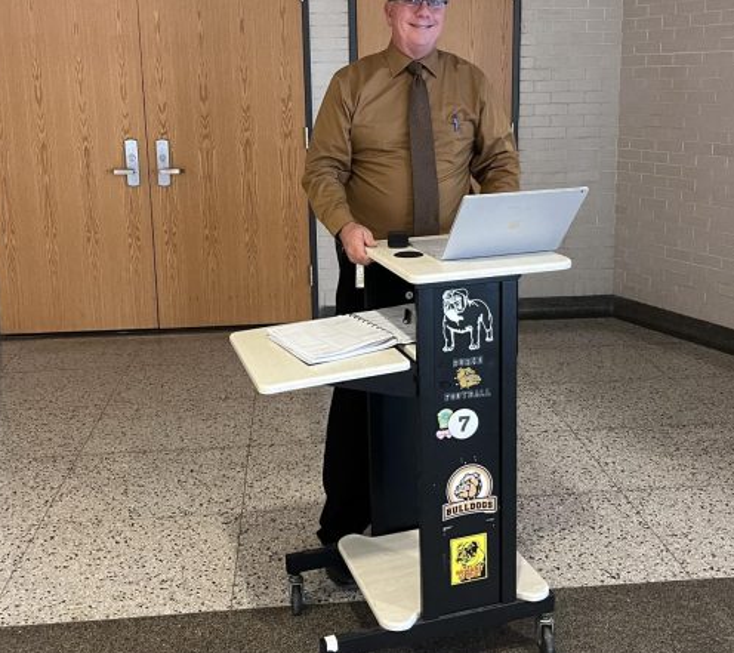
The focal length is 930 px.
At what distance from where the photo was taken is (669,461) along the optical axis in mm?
3716

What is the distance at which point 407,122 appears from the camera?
2.64 metres

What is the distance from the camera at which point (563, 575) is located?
288cm

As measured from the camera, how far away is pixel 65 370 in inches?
204

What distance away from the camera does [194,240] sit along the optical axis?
586 cm

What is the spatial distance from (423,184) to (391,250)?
399 mm

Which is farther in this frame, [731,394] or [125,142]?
[125,142]

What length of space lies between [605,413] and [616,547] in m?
1.34

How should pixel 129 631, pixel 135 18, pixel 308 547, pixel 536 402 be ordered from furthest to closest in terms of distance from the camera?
1. pixel 135 18
2. pixel 536 402
3. pixel 308 547
4. pixel 129 631

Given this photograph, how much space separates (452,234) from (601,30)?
4308 mm

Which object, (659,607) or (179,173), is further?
(179,173)

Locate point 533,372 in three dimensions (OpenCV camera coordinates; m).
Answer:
(0.89, 0.24, 4.98)

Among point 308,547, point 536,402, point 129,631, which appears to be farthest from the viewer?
point 536,402

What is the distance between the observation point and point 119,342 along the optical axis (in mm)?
5776

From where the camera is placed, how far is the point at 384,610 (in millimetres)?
2357

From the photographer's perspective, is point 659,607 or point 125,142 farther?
point 125,142

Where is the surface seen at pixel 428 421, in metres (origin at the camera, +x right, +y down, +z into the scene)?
(0.15, 0.22, 2.21)

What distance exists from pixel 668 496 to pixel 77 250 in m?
3.92

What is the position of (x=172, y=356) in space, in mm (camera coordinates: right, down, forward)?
(-1129, 171, 5443)

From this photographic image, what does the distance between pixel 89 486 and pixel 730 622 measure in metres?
2.33

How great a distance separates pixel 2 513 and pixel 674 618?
2325 millimetres

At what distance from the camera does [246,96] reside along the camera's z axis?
5.67 m

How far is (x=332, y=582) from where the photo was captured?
2.87 metres
